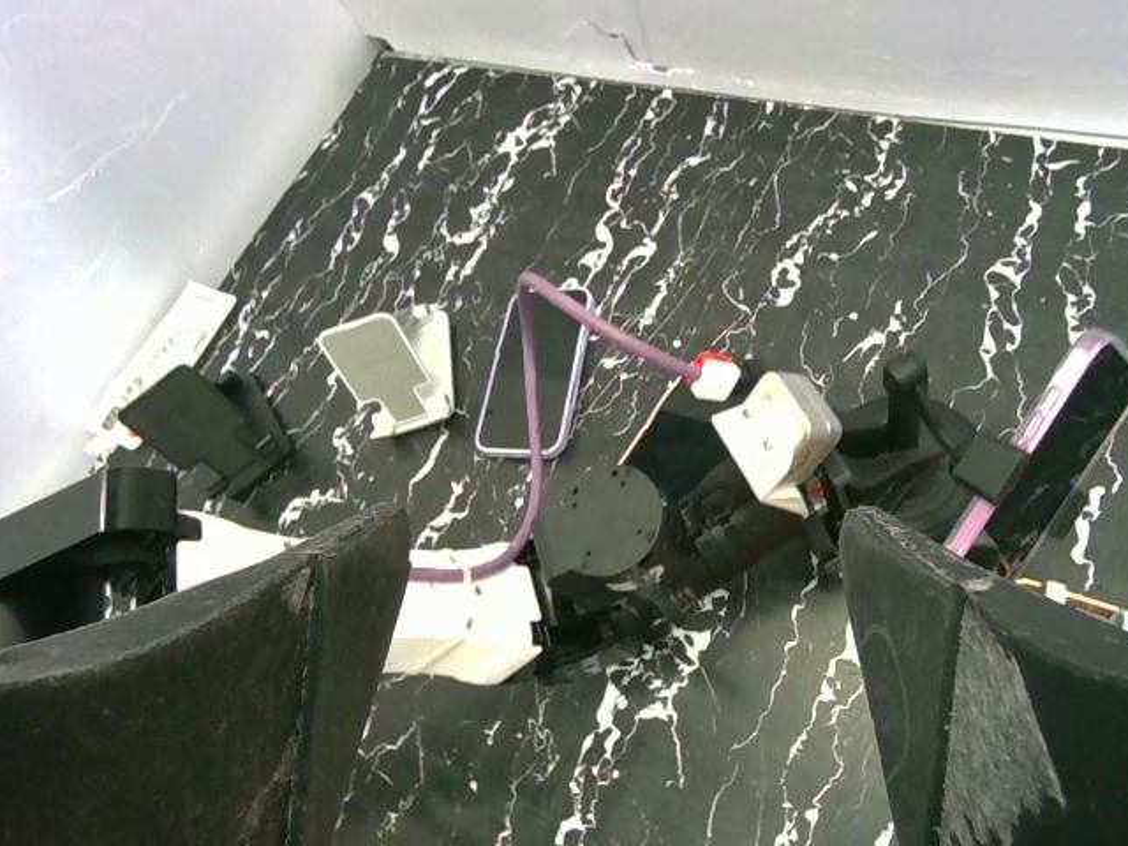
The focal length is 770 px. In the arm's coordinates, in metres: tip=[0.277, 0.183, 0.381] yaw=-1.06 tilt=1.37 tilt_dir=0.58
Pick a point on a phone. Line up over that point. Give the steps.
Phone: at (1068, 432)
Where the gripper would land: (815, 730)
Gap right in the image ≈ 0.140 m
Gap up in the image ≈ 0.103 m
Image right, in the arm's axes = (cos(yaw), sin(yaw)) = (cos(-1.06), sin(-1.06)) = (0.489, -0.872)
Image up, in the arm's axes = (-sin(yaw), cos(yaw)) = (0.872, 0.489)
Move = gap right · image right + gap up · image up = 0.140 · (0.489, -0.872) + 0.103 · (0.872, 0.489) = (0.158, -0.072) m
Goal = tip + move = (0.277, 0.183) + (0.158, -0.072) = (0.435, 0.111) m
Length of the move = √(0.158² + (-0.072)²) = 0.174 m
Already lined up (within 0.02 m)? 0.174 ≥ 0.02, so no
